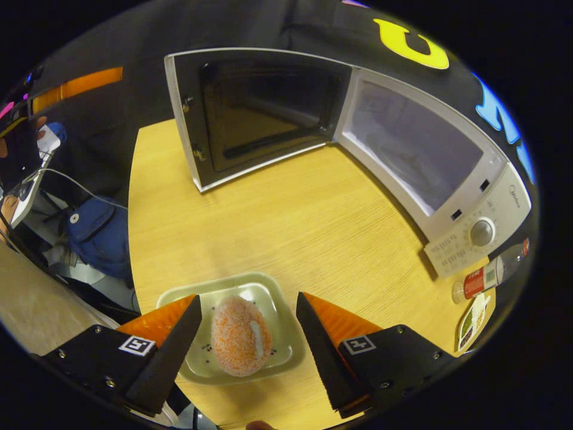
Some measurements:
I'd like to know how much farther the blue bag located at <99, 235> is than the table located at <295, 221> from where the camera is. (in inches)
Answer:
Around 6 inches deeper.
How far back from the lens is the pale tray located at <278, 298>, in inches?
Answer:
About 8 inches from the camera.
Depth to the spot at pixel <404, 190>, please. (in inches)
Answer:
Looks like 13 inches.
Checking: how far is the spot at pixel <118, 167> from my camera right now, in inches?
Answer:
Around 28 inches.
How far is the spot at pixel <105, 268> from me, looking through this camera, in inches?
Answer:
17 inches.
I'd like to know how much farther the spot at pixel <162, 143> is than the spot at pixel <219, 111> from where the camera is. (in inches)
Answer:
by 6 inches
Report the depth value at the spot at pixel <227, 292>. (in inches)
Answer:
7 inches.
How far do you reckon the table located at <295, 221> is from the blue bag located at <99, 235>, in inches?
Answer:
27 inches
